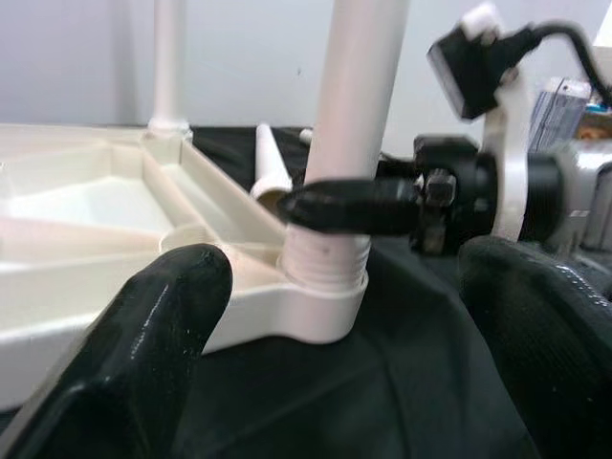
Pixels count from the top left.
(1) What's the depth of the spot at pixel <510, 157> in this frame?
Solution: Approx. 6.3 inches
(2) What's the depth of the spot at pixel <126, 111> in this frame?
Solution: Approx. 17.6 inches
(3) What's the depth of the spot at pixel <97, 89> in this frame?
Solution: Approx. 16.5 inches
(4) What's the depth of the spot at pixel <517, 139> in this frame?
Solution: Approx. 6.3 inches
